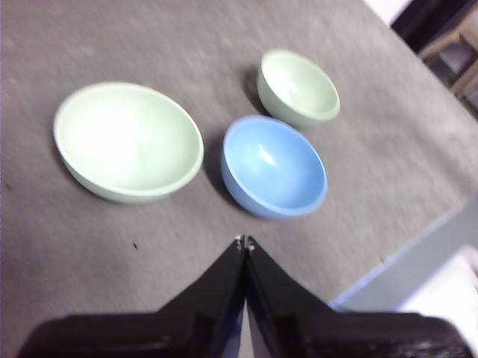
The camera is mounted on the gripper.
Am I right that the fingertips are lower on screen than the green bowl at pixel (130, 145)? Yes.
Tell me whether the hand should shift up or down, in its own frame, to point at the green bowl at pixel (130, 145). Down.
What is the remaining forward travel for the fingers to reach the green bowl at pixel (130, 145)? Around 0.252 m.
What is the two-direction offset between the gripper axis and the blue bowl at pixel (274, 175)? Right: 0.039 m, down: 0.080 m.
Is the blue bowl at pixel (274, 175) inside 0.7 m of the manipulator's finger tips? Yes.
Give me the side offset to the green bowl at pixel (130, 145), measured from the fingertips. Left: 0.127 m.
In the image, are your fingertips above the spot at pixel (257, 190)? No.
